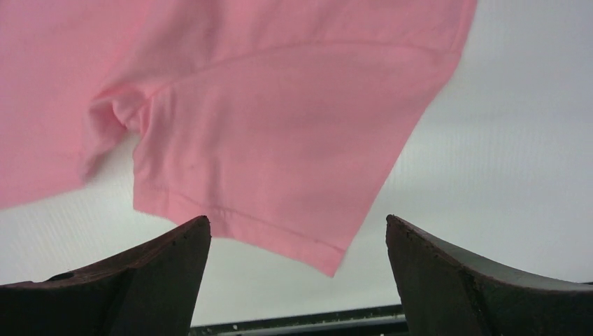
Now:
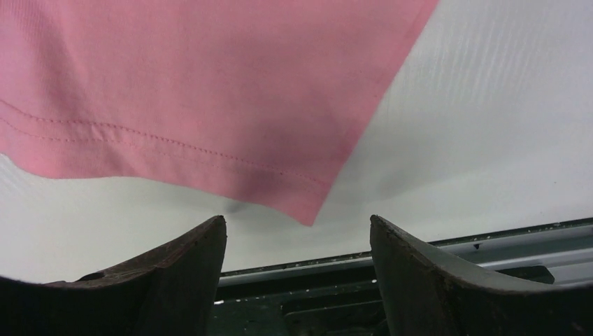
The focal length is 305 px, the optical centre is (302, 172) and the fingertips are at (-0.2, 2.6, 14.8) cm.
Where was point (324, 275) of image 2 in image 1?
[343, 330]
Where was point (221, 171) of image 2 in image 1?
[280, 238]
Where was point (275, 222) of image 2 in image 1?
[309, 278]
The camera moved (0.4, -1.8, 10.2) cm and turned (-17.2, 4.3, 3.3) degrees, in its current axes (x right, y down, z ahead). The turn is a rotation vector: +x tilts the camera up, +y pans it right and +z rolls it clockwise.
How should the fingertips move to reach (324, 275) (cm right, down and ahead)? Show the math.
Match in image 1: (343, 330)
Lens distortion: small
Without the rotation = (343, 330) rotated by (17.2, -4.3, -3.3) degrees = (323, 224)
Parallax in y = 224 - 275 = -51 px
Pixels from centre = 224 - 172 = 52 px
Depth = (focal length · move down - pixels from centre · move ahead) / parallax = (305 · (-1.8) - 52 · 10.2) / (-51) = (-549 - 530.4) / (-51) = -1079.4 / (-51) = 21.2 cm
Right of the camera = (x - centre x) · depth / focal length = (324 - 302) · 21.2 / 305 = 1.5 cm
Down from the camera = (y - centre y) · depth / focal length = (275 - 172) · 21.2 / 305 = 7.2 cm
Offset = (right, down, depth) - fingertips = (1.5, 7.2, 21.2) - (-0.2, 2.6, 14.8) = (1.7, 4.6, 6.4) cm
Between the fingers? no
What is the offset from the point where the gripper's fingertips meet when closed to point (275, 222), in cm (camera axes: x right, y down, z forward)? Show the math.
Match in image 1: (309, 278)
Lens distortion: small
Without the rotation = (309, 278) rotated by (17.2, -4.3, -3.3) degrees = (289, 183)
Parallax in y = 183 - 222 = -39 px
Pixels from centre = 183 - 172 = 11 px
Depth = (focal length · move down - pixels from centre · move ahead) / parallax = (305 · (-1.8) - 11 · 10.2) / (-39) = (-549 - 112.2) / (-39) = -661.2 / (-39) = 17.0 cm
Right of the camera = (x - centre x) · depth / focal length = (275 - 302) · 17.0 / 305 = -1.5 cm
Down from the camera = (y - centre y) · depth / focal length = (222 - 172) · 17.0 / 305 = 2.8 cm
Offset = (right, down, depth) - fingertips = (-1.5, 2.8, 17.0) - (-0.2, 2.6, 14.8) = (-1.3, 0.2, 2.2) cm
Between the fingers? maybe
